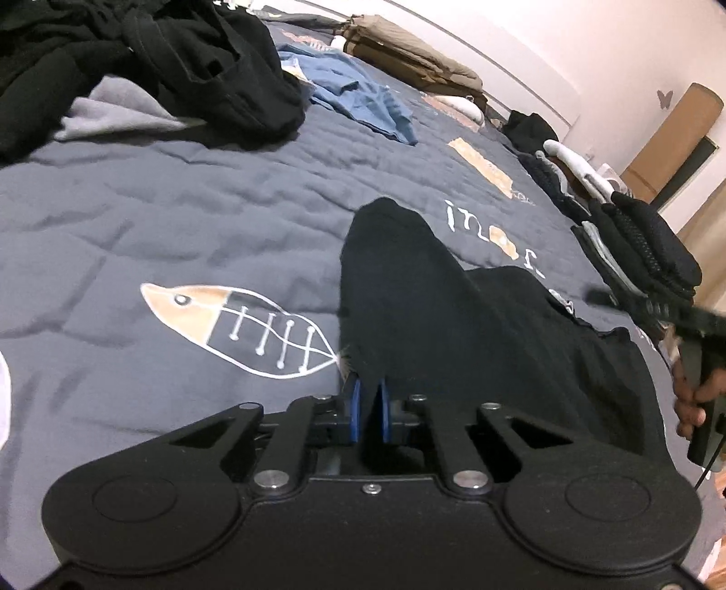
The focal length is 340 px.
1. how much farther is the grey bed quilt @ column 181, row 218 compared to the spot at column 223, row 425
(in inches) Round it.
About 4 inches further away.
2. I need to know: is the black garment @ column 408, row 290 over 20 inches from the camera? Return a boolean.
false
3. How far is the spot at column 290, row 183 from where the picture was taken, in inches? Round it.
It's roughly 11 inches from the lens.
